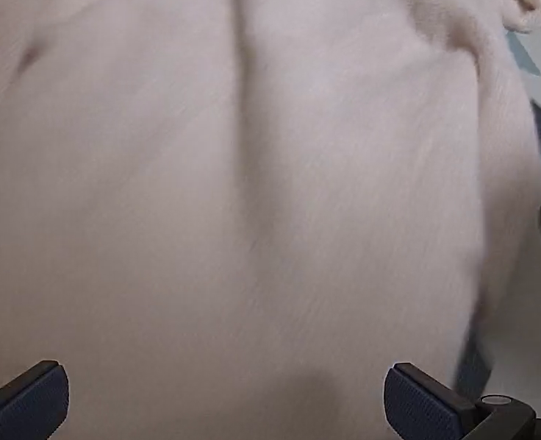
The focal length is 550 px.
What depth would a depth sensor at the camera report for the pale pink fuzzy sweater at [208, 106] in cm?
27.1 cm

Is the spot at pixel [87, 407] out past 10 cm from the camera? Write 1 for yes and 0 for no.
1

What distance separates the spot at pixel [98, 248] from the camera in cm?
21.3 cm

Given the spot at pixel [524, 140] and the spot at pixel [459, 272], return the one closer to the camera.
the spot at pixel [459, 272]

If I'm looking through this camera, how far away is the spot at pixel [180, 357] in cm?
19.4 cm

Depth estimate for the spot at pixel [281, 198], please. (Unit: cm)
24.5 cm

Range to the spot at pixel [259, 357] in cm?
20.0 cm

